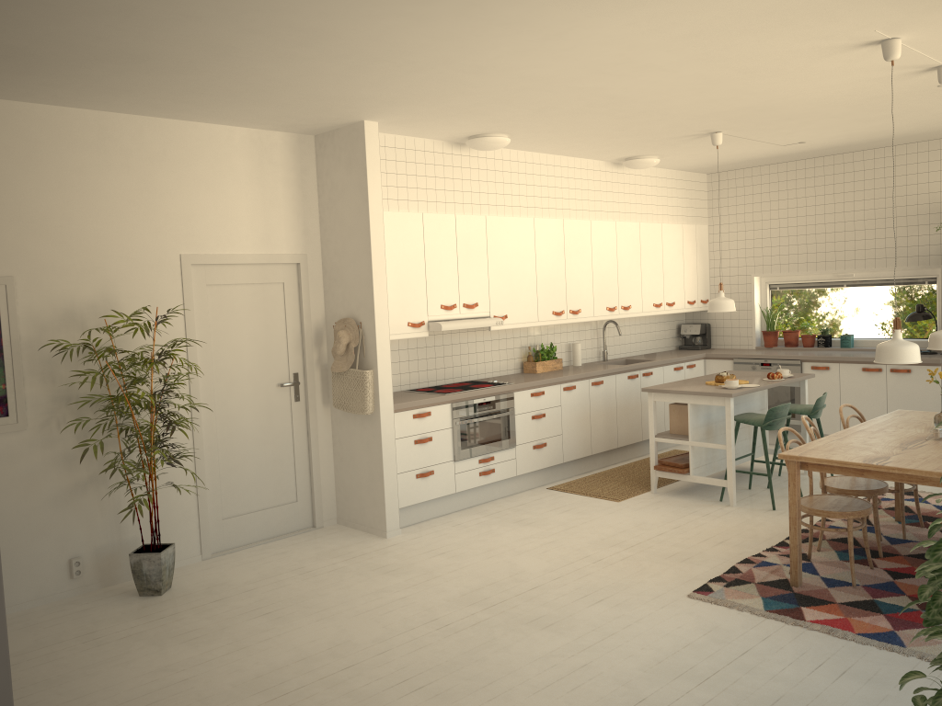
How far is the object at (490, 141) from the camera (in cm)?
636.9
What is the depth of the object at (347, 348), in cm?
582.0
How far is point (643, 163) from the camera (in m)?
7.75
